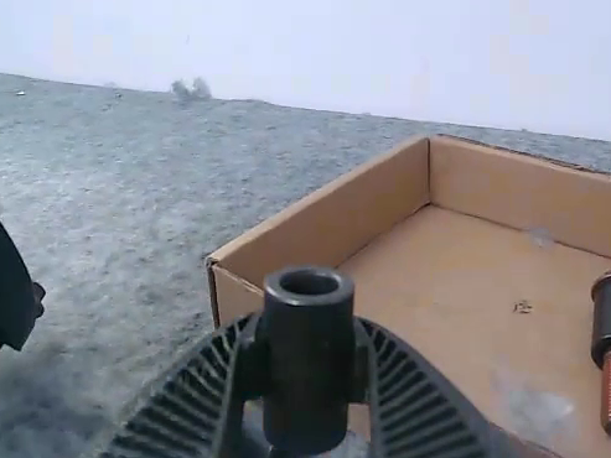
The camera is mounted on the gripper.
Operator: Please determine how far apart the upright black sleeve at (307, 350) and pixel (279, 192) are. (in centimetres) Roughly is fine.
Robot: 23
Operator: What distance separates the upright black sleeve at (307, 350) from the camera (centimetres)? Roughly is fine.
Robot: 11
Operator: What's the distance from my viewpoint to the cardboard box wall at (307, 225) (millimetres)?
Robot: 235
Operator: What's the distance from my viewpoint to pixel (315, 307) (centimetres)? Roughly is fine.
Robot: 11
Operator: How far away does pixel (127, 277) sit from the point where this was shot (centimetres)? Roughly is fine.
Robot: 27
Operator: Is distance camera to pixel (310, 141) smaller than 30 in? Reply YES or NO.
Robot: YES
